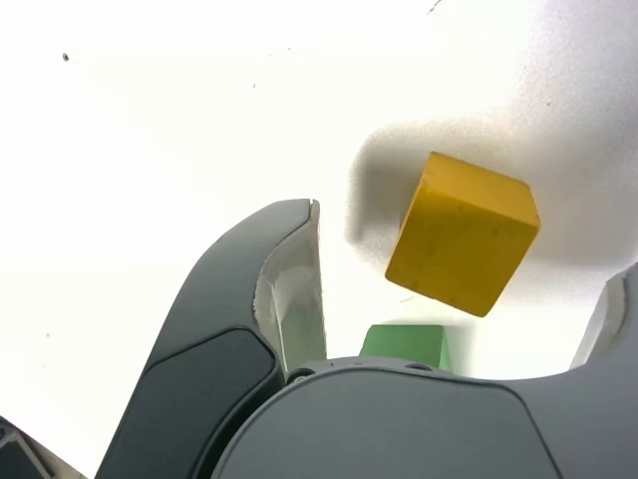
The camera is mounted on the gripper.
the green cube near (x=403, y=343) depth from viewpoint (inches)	7.7
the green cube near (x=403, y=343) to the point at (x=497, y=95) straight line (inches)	4.7
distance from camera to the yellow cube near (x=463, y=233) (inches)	5.1
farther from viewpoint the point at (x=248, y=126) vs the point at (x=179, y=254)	point at (x=179, y=254)
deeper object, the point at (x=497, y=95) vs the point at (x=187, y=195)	point at (x=187, y=195)
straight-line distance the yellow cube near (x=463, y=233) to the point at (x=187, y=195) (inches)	5.8
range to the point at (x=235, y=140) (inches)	7.4
